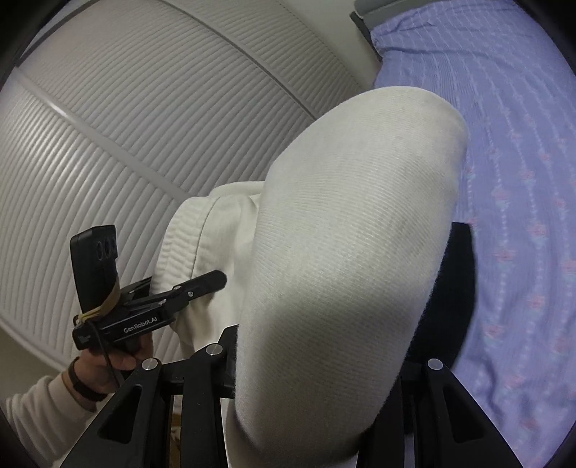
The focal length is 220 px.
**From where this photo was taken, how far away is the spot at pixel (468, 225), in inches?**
7.8 inches.

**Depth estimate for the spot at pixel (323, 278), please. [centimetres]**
5.8 centimetres.

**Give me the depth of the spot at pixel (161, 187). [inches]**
29.8 inches.

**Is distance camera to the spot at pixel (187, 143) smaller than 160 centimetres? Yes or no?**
Yes.

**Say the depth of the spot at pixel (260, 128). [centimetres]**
103.7 centimetres.

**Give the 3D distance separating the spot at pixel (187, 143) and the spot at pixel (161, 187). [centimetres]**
23.3 centimetres.

